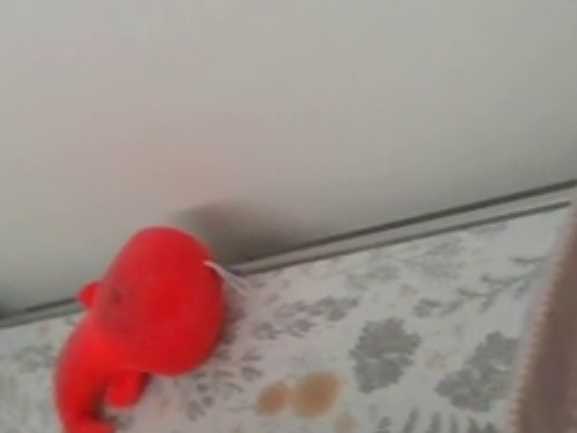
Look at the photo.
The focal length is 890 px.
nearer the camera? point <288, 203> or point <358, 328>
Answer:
point <358, 328>
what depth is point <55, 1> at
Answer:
64.5 cm
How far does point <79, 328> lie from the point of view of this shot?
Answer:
76.6 cm
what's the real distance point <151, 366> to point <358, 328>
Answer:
18.0 cm
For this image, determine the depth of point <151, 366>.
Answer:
72.7 cm
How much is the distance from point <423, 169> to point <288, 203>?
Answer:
13.2 cm
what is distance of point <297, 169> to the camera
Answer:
73.9 cm
